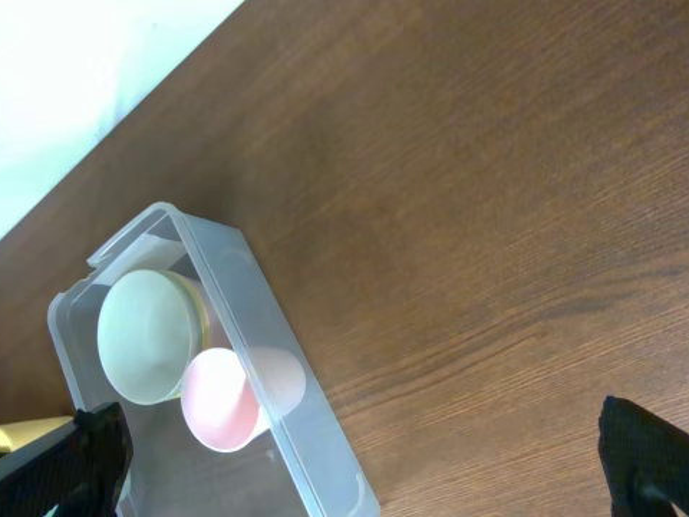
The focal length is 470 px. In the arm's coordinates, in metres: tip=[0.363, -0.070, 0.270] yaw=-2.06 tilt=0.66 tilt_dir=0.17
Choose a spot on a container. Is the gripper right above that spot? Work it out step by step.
Container: pixel (208, 481)
Where the gripper would land: (515, 331)
Offset right in the image: about -0.296 m
Offset up in the image: about -0.163 m
Image right, in the arm's axes = (cos(yaw), sin(yaw)) = (cos(-2.06), sin(-2.06)) = (-0.470, -0.883)
Image up, in the arm's axes = (-sin(yaw), cos(yaw)) = (0.883, -0.470)
Move = offset right * image right + offset up * image up = -0.296 * (-0.470, -0.883) + (-0.163) * (0.883, -0.470) = (-0.005, 0.338) m
Goal = tip + move = (0.363, -0.070) + (-0.005, 0.338) = (0.358, 0.268) m
Distance to move = sqrt((-0.005)^2 + 0.338^2) = 0.338 m
Lined up (within 0.02 m)? 0.338 >= 0.02, so no
